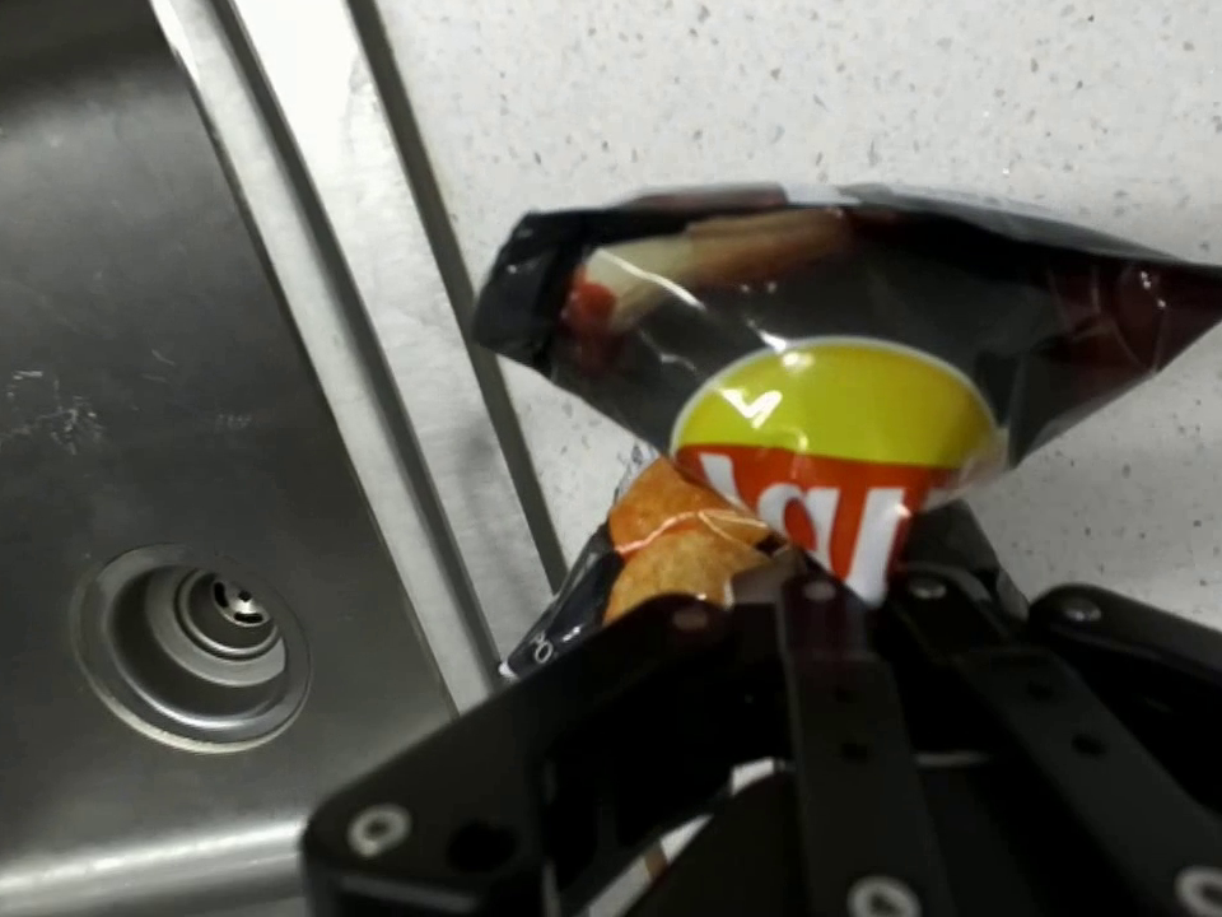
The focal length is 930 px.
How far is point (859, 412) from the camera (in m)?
0.124
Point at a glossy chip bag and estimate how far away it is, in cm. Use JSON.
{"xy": [843, 341], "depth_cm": 12.5}
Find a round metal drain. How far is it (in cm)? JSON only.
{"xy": [192, 653], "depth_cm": 47.7}
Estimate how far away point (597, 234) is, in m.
0.137
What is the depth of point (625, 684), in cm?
10.6
